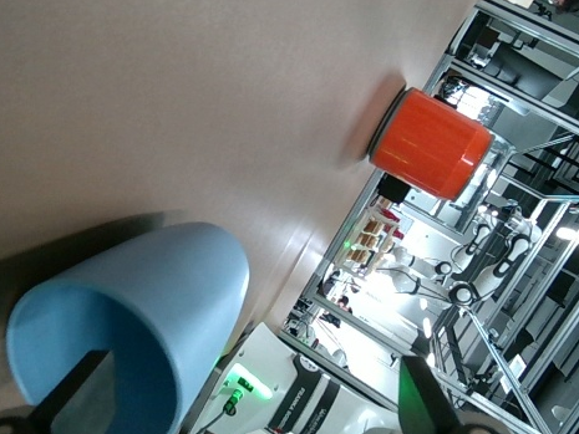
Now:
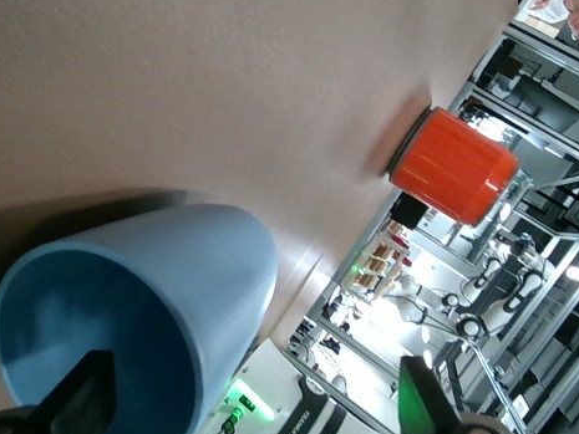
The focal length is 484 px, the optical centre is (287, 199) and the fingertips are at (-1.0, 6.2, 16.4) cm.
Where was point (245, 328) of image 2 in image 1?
[218, 333]
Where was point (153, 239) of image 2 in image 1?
[134, 267]
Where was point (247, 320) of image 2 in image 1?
[218, 326]
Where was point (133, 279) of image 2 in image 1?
[118, 304]
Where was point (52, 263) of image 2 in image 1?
[50, 296]
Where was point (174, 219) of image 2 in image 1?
[152, 245]
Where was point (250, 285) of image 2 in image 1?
[221, 297]
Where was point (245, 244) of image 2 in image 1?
[215, 260]
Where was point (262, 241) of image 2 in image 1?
[231, 256]
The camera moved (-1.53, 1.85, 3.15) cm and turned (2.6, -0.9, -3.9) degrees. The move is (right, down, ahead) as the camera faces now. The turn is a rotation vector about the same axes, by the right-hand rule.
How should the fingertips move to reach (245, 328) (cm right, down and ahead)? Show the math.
In image 1: (218, 333)
Lens distortion: small
Corrected for the turn = (218, 333) rotated by (-2.6, 0.9, 3.9) degrees = (215, 352)
Parallax in x = 215 - 245 = -30 px
Pixels from centre = 215 - 287 = -72 px
Depth = (focal length · move right - pixels from centre · move ahead) / parallax = (484 · (-1.53) - (-72) · 3.15) / (-30) = (-740.52 - (-226.8)) / (-30) = -513.72 / (-30) = 17.1 cm
Right of the camera = (x - centre x) · depth / focal length = (245 - 287) · 17.1 / 484 = -1.5 cm
Down from the camera = (y - centre y) · depth / focal length = (328 - 199) · 17.1 / 484 = 4.6 cm
Offset = (right, down, depth) - fingertips = (-1.5, 4.6, 17.1) - (-1.0, 6.2, 16.4) = (-0.5, -1.6, 0.7) cm
Between the fingers? maybe
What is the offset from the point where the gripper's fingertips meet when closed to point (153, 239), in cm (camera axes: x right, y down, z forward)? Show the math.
In image 1: (134, 267)
Lens distortion: small
Corrected for the turn = (134, 267) rotated by (-2.6, 0.9, 3.9) degrees = (136, 279)
Parallax in y = 279 - 239 = 40 px
Pixels from centre = 279 - 199 = 80 px
Depth = (focal length · move down - pixels from centre · move ahead) / parallax = (484 · 1.85 - 80 · 3.15) / 40 = (895.4 - 252) / 40 = 643.4 / 40 = 16.1 cm
Right of the camera = (x - centre x) · depth / focal length = (153 - 287) · 16.1 / 484 = -4.5 cm
Down from the camera = (y - centre y) · depth / focal length = (239 - 199) · 16.1 / 484 = 1.3 cm
Offset = (right, down, depth) - fingertips = (-4.5, 1.3, 16.1) - (-1.0, 6.2, 16.4) = (-3.5, -4.9, -0.3) cm
Between the fingers? no
